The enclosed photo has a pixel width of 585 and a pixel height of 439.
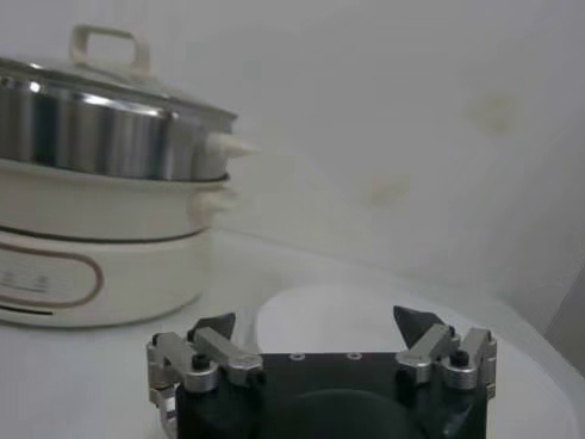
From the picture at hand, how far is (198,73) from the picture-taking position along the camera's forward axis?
2.463 feet

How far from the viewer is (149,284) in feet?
1.264

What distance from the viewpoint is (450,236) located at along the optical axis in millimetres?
726

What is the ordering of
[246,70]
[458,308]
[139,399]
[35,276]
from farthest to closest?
[246,70] → [458,308] → [35,276] → [139,399]

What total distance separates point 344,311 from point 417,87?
423mm

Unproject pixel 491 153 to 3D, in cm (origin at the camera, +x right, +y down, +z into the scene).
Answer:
(35.3, -11.7, 69.1)

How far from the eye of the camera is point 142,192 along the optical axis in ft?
1.160

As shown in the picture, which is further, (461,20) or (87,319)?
(461,20)

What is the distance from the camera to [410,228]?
28.83 inches

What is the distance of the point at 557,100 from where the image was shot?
0.662m

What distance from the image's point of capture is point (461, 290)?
0.718m

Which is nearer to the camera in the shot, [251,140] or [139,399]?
[139,399]

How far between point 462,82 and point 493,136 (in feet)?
0.356

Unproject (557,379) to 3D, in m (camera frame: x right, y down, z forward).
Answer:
(0.319, 0.193, 0.461)

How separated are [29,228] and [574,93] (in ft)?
2.636

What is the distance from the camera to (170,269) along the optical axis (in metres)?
0.400

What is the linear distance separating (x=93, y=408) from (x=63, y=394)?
28mm

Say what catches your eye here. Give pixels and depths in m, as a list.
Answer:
- steamer [69,131]: 0.312 m
- plate [325,301]: 0.505 m
